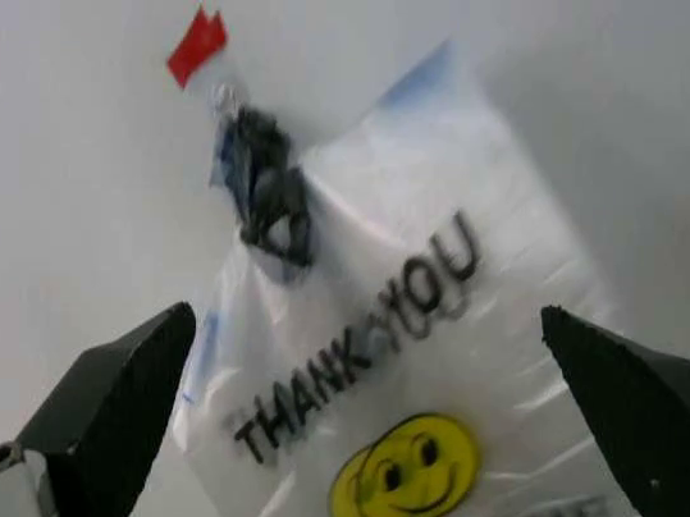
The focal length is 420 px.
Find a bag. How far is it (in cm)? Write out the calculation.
Pixel: (379, 428)
Endpoints: (210, 495), (591, 265)
Span in the image = sqrt((591 - 210)^2 + (495 - 265)^2) = 445 px
Real span ≈ 33.5 cm
Depth = focal length * real span / span in the image = 420 * 33.5 / 445 = 31.6 cm
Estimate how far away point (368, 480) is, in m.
0.334
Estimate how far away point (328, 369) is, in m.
0.335
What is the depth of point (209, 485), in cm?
38.8
